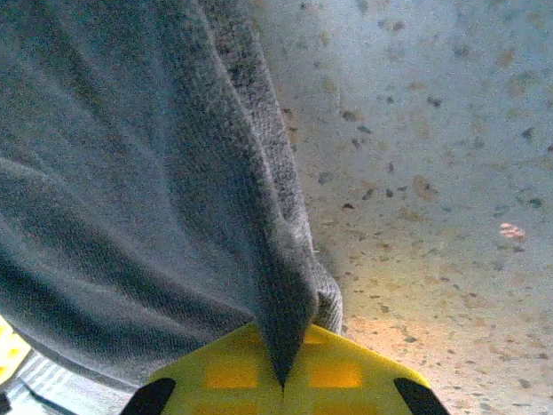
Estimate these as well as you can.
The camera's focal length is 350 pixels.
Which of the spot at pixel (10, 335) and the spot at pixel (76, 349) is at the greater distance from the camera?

The spot at pixel (10, 335) sits farther back.

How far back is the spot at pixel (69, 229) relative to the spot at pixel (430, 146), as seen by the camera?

I'd say 2.2 in.

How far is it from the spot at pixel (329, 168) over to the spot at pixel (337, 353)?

The distance is about 1.5 in.

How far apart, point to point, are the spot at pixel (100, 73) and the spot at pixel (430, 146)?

Approximately 3.0 in.

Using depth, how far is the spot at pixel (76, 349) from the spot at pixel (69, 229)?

Best guess: 2.3 in.

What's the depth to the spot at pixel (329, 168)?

That's 2.9 in.

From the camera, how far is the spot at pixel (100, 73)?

Its depth is about 3.3 in.

